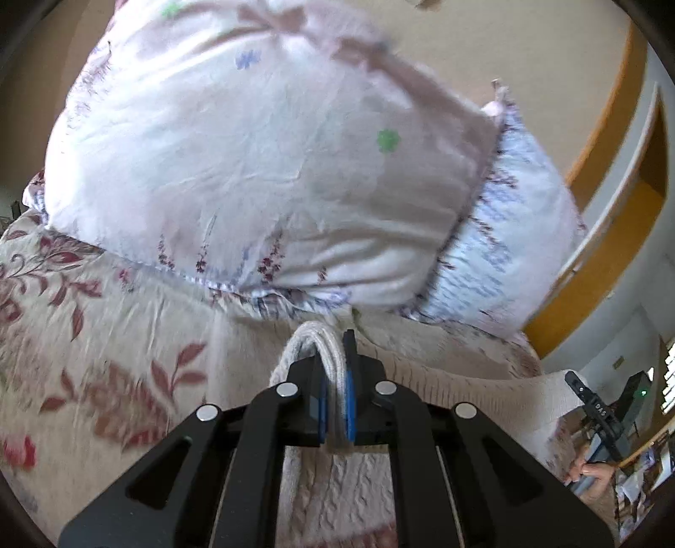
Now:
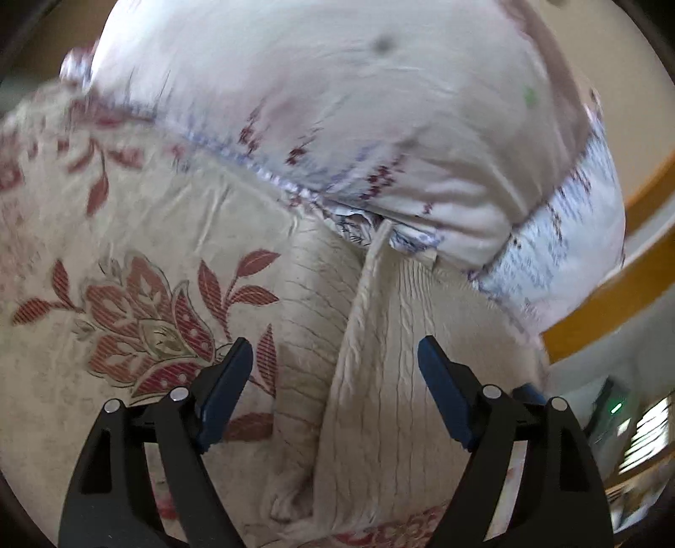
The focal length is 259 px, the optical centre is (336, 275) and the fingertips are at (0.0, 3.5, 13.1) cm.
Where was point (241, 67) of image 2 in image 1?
[140, 212]
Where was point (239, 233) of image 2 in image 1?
[175, 333]
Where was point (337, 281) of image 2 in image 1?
[244, 356]
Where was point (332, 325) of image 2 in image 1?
[243, 391]
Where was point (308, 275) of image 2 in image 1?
[220, 358]
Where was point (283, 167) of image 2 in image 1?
[198, 275]
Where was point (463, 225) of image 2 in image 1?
[364, 278]
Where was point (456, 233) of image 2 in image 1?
[362, 285]
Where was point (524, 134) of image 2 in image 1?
[391, 179]
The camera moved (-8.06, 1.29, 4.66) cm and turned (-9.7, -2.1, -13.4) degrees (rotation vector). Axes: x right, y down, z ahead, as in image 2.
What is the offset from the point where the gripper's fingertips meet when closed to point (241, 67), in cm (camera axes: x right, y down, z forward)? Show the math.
In image 1: (140, 212)
Lens distortion: too large to triangulate
Depth ≈ 11.2 cm
Right of the camera ≈ -5.8 cm
Down from the camera ≈ -12.7 cm
From the fingertips = (right, down, depth) - fingertips = (-5.8, -12.7, 11.2) - (0.0, 3.5, 13.1) = (-5.8, -16.2, -1.9) cm
If I closed now, would that point be between the fingertips? no
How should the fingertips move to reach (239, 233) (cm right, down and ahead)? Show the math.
In image 1: (175, 333)
Lens distortion: too large to triangulate
Depth ≈ 16.4 cm
Right of the camera ≈ -6.5 cm
Down from the camera ≈ -2.8 cm
From the fingertips = (right, down, depth) - fingertips = (-6.5, -2.8, 16.4) - (0.0, 3.5, 13.1) = (-6.5, -6.3, 3.3) cm
If I closed now, would that point be between the fingertips? no
